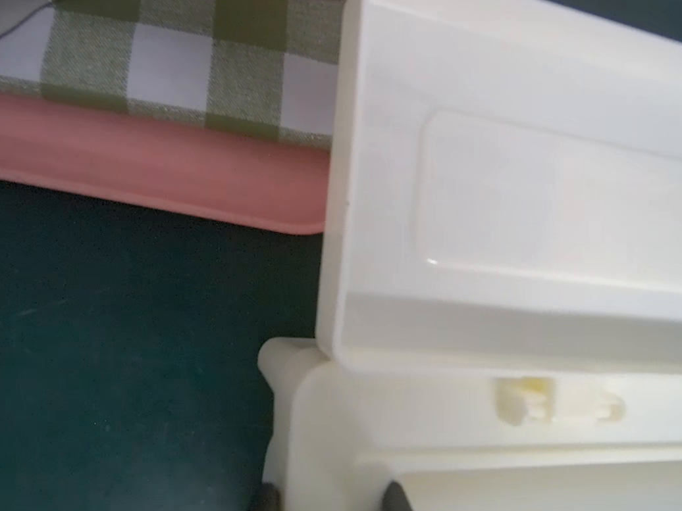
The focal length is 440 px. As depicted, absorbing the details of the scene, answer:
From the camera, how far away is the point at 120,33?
0.14 meters

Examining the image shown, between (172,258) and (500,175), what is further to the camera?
(172,258)

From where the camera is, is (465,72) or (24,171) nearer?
(465,72)

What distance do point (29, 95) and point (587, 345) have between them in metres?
0.17

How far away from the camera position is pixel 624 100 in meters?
0.10

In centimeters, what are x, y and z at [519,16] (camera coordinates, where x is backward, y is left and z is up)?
(-10.2, -4.0, 5.0)

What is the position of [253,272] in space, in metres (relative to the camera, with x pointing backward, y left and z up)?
(-0.154, 0.031, -0.006)

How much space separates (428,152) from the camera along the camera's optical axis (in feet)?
0.31

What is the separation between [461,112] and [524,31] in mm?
24

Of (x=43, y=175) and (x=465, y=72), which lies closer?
(x=465, y=72)

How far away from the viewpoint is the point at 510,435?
9.4cm

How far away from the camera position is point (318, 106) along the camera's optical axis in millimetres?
152

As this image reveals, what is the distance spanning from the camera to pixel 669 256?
4.41 inches

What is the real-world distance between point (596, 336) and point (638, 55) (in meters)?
0.06

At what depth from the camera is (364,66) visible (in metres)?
0.09

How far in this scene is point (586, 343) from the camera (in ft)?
0.35

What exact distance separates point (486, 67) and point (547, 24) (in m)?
0.02

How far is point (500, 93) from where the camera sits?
0.10 m

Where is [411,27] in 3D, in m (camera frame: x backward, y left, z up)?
(-0.097, -0.015, 0.046)

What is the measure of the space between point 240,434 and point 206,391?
1.8 centimetres

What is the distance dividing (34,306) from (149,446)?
0.06 m
